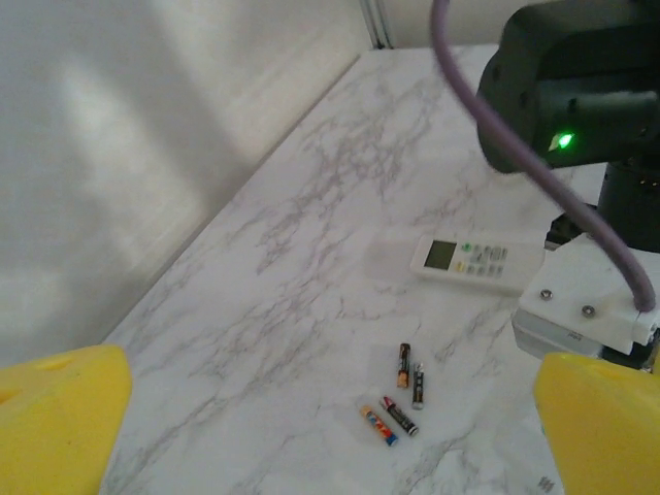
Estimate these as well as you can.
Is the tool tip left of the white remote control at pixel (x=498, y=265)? Yes.
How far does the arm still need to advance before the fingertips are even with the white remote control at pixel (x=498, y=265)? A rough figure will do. 28 centimetres.
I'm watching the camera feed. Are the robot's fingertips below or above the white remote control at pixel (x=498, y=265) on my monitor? Below.
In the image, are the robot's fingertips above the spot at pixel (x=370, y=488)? Yes.
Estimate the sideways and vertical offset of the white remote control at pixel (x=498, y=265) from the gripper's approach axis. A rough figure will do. 17 centimetres right; 14 centimetres down.
